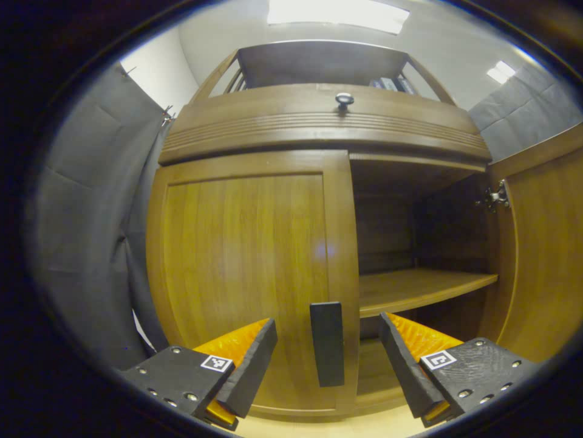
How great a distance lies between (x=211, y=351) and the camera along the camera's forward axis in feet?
0.256

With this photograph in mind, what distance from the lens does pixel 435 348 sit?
59 millimetres

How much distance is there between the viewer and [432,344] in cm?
6.4

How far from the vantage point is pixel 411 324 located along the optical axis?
0.306ft

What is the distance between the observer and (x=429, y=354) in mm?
56

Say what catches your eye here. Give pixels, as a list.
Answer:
- metal hinge (496,196)
- brown wooden shoe cabinet (325,128)
- small dark round knob (344,98)

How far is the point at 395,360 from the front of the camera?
0.069 m
